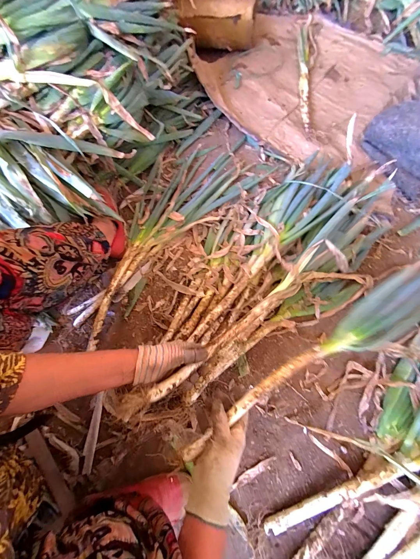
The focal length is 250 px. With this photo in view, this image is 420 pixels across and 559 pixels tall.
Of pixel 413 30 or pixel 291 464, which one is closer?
pixel 291 464

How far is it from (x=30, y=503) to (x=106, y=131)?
2.638 feet

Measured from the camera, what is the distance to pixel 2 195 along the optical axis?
566mm

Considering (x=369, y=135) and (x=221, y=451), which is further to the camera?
(x=369, y=135)

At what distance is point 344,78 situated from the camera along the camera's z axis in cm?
106.4

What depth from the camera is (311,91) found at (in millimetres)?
1019

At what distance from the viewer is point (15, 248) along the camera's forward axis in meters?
0.476

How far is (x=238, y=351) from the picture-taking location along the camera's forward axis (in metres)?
0.629

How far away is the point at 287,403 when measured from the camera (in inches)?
23.87

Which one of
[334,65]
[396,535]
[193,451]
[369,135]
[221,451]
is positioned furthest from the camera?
[334,65]

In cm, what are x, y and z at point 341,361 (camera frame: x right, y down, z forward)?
(33.6, 20.9, 63.0)

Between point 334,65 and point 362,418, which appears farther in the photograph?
point 334,65

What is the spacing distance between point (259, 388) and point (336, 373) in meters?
0.305

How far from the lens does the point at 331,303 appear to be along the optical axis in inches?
26.90

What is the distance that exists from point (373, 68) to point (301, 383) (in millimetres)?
1375

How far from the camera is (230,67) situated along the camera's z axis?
1.087 m

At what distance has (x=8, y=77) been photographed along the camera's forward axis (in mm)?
554

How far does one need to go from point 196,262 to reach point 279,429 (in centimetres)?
47.3

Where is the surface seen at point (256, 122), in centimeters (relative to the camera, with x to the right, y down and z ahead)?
(18.0, -60.6, 95.2)

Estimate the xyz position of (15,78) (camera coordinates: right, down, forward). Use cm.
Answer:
(-43.9, -45.3, 55.7)

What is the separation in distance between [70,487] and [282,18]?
6.587 feet

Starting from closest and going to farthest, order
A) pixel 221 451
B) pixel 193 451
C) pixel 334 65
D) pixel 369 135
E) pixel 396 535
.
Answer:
1. pixel 221 451
2. pixel 193 451
3. pixel 396 535
4. pixel 369 135
5. pixel 334 65

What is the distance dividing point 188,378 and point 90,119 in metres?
0.684
